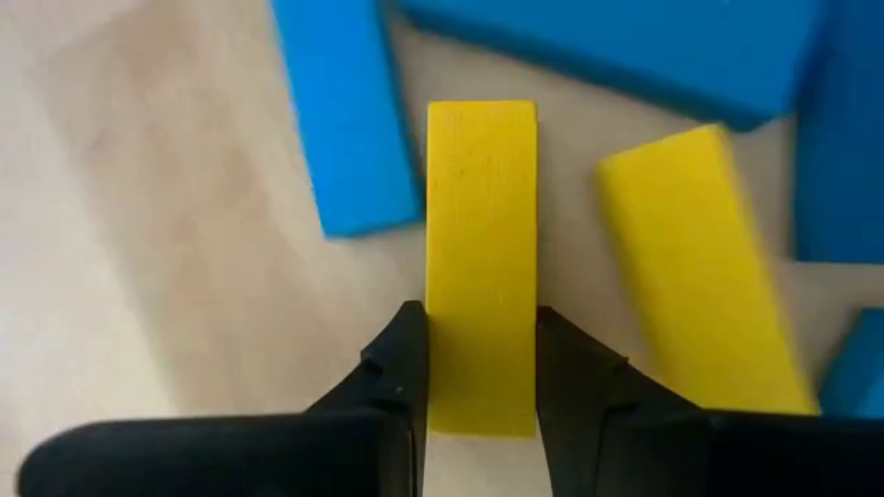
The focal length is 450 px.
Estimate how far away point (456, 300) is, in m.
0.093
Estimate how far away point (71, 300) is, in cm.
12.5
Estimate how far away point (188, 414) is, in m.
0.121
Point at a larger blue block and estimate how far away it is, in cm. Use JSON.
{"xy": [707, 55], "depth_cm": 9.5}
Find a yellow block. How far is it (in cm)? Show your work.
Position in the image: (479, 131)
Endpoints: (479, 434), (482, 102)
Size in pixels = sqrt((482 - 479)^2 + (434 - 102)^2) = 332 px
Actual size ≈ 6.8 cm
Depth = focal length * actual size / size in pixels = 450 * 6.8 / 332 = 9.2 cm
